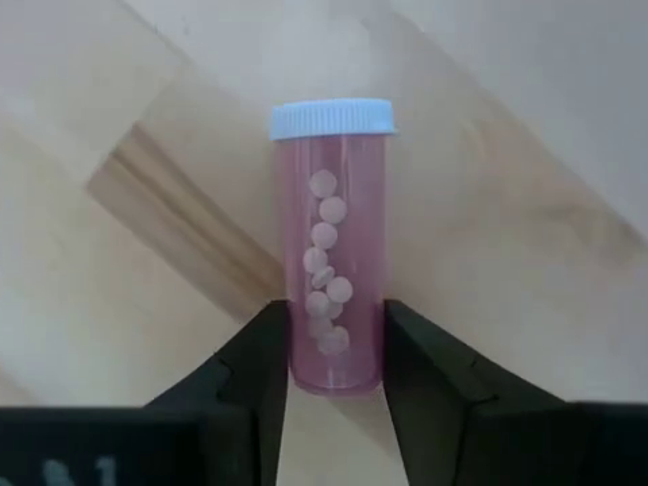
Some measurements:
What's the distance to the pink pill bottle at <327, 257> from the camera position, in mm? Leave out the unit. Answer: 96
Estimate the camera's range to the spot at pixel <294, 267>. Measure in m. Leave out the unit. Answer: 0.101
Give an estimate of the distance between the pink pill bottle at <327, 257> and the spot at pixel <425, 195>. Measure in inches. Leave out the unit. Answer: 1.5
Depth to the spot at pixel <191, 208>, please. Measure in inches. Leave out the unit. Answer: 4.5
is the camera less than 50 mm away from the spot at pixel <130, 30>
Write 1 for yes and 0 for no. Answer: 0
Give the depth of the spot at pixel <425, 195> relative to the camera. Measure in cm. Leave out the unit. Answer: 11.8
